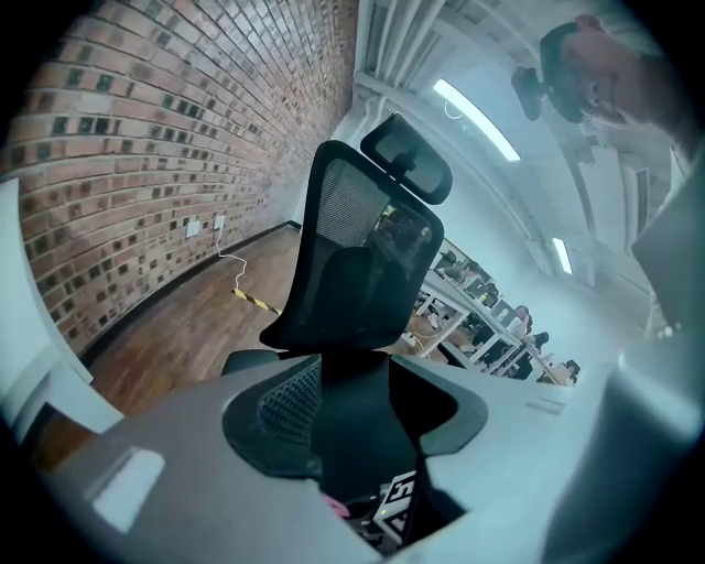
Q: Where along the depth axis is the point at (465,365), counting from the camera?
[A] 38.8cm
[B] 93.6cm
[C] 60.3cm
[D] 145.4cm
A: [A]
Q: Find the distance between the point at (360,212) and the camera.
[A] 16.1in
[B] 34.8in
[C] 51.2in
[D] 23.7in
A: [A]
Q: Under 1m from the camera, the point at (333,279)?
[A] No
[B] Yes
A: [B]
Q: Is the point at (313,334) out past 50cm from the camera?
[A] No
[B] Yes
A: [A]
